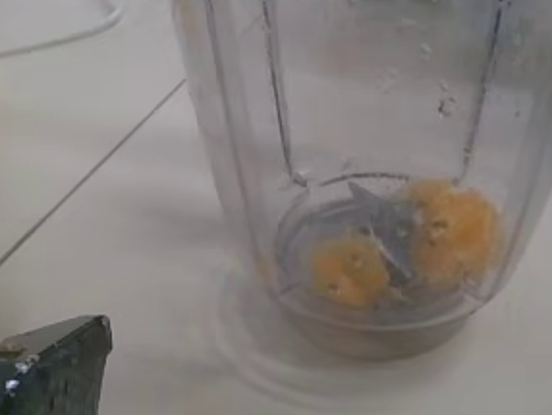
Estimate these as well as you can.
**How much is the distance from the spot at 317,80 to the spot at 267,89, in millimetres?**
15 millimetres.

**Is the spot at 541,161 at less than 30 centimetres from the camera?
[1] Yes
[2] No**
[1]

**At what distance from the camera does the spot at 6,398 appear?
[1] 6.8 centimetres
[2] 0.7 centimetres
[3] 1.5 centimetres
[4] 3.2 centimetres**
[1]

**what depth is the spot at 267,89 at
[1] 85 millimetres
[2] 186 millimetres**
[2]

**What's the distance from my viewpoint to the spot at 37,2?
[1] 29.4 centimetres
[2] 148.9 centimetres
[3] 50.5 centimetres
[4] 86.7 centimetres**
[3]

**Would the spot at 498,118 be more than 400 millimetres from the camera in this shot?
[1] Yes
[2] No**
[2]

